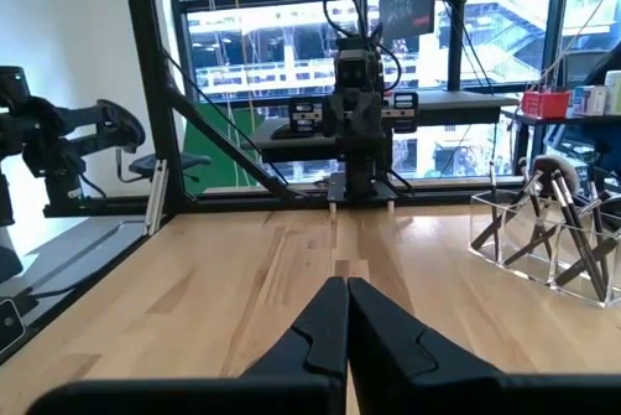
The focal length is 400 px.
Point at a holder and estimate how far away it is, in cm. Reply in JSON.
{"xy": [535, 252], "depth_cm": 48.4}
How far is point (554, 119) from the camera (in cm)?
208.1
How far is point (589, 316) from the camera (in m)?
0.397
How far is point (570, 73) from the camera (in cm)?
286.4
